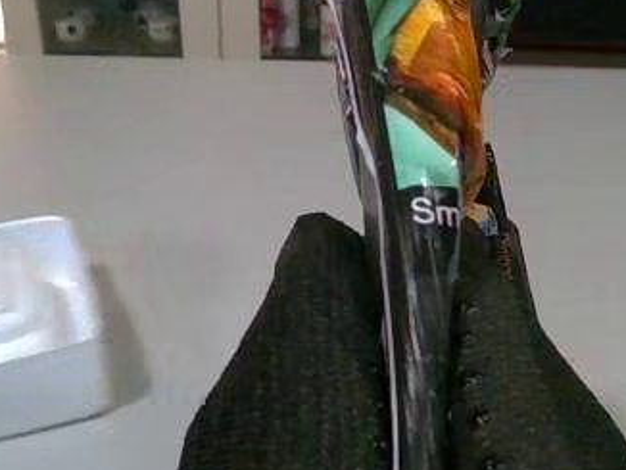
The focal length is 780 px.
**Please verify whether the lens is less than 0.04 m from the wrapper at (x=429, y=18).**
no

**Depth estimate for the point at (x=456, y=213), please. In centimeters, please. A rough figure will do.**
~8 cm

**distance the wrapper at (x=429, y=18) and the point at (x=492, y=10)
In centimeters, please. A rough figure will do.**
~5 cm

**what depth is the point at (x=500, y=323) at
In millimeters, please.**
~72 mm

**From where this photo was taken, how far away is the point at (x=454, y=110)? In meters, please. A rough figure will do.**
~0.09 m

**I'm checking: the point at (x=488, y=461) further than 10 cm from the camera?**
no

